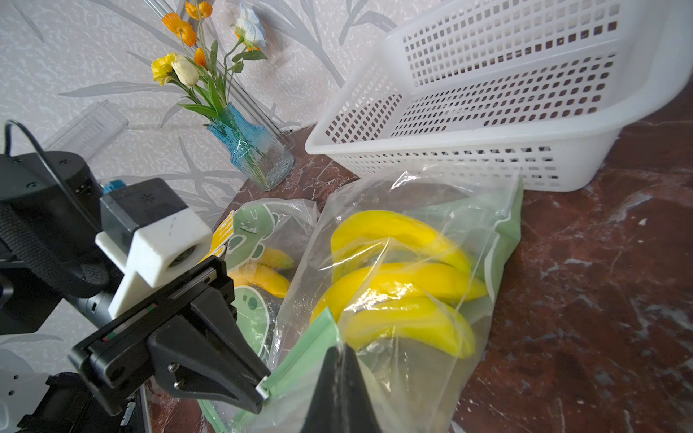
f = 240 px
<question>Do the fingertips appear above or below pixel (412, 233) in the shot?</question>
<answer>Below.</answer>
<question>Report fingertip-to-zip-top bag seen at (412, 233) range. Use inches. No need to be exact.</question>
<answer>About 6 inches.</answer>
